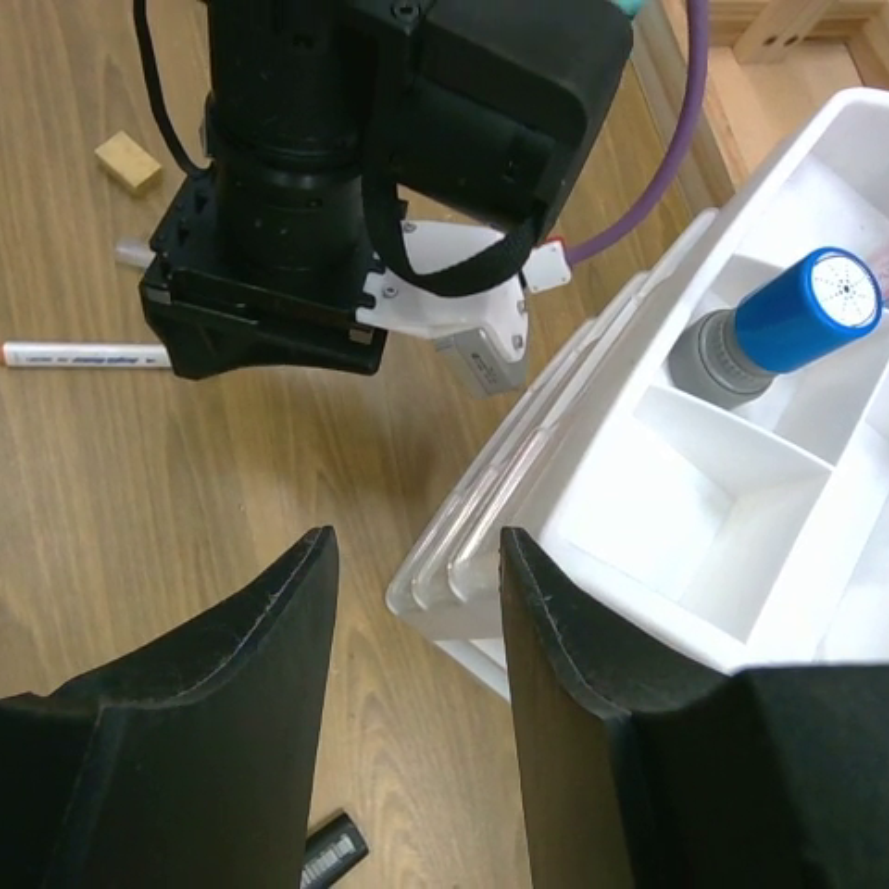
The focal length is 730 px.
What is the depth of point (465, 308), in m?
0.281
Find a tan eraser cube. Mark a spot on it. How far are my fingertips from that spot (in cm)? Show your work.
Where the fingertips would meet: at (416, 544), depth ≈ 14.9 cm
Tan eraser cube: at (126, 162), depth ≈ 42.2 cm
Forward = object depth − fingertip depth = 42.2 − 14.9 = 27.3 cm
Right of the fingertips ≈ -18.1 cm
Down from the fingertips ≈ -18.7 cm
Distance = √(forward² + right² + down²) = √(27.3² + (-18.1)² + (-18.7)²) = 37.7 cm
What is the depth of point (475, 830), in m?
0.392
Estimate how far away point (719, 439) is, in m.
0.226
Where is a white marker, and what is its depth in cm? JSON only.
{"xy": [126, 356], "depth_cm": 40.0}
